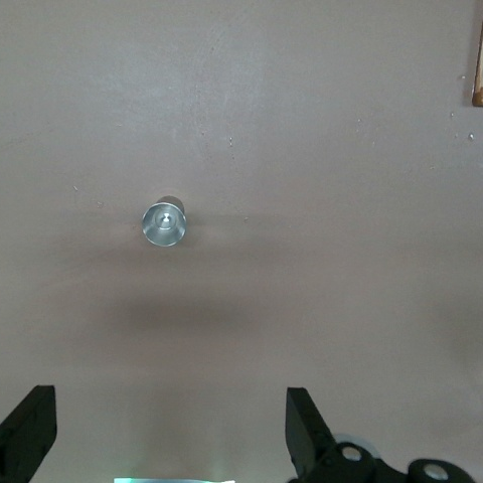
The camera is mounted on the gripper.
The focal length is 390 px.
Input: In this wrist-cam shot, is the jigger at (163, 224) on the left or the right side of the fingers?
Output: That's left.
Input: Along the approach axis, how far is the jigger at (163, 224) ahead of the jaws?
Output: 26.8 cm forward.
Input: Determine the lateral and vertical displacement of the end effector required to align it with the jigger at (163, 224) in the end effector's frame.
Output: Move the gripper 2.7 cm left and 6.2 cm up.
